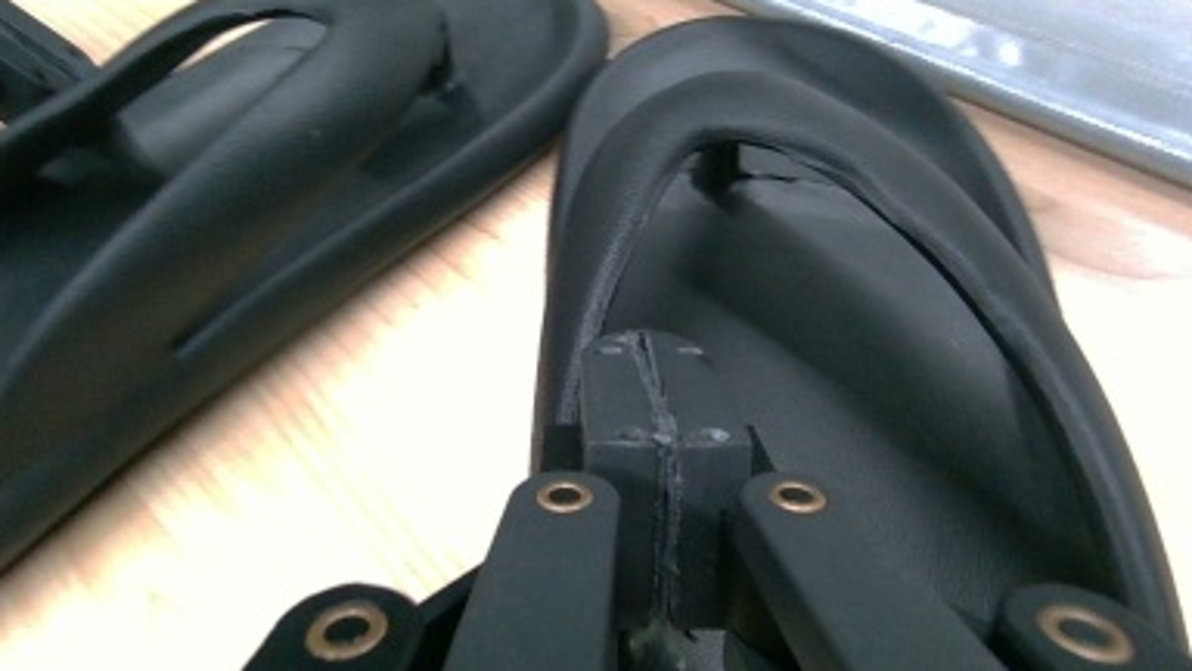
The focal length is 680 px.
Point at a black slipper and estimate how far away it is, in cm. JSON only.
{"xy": [162, 222], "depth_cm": 14.4}
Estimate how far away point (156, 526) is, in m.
0.17
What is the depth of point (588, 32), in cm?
21.0
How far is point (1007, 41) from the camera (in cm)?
19.5
